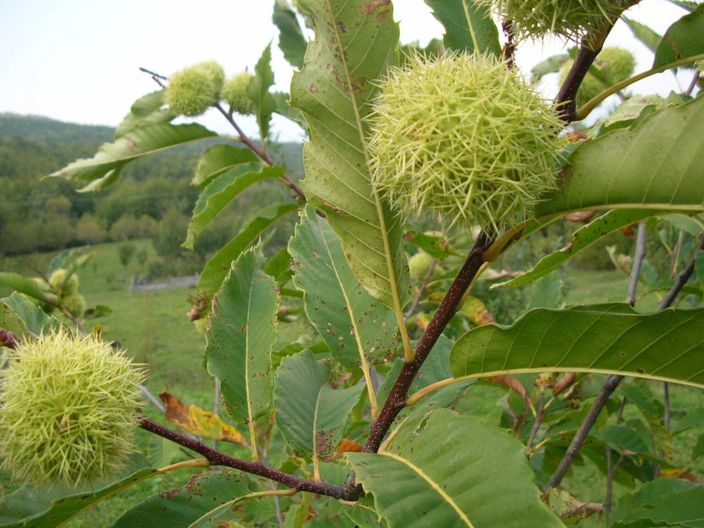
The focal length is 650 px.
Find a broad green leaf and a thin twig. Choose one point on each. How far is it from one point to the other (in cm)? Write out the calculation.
Broad green leaf: pixel (243, 337), depth: about 29.5 cm
Thin twig: pixel (248, 464), depth: about 24.2 cm
Gap across the image: about 4.3 cm
Depth gap = 29.5 - 24.2 = 5.3 cm
Distance = sqrt(gap across the image^2 + depth gap^2) = sqrt(4.3^2 + 5.3^2) = 6.8 cm
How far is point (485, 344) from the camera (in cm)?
21.3
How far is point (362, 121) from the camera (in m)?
0.22
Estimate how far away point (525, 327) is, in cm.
20.5
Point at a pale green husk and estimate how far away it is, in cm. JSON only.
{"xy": [462, 141], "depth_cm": 18.2}
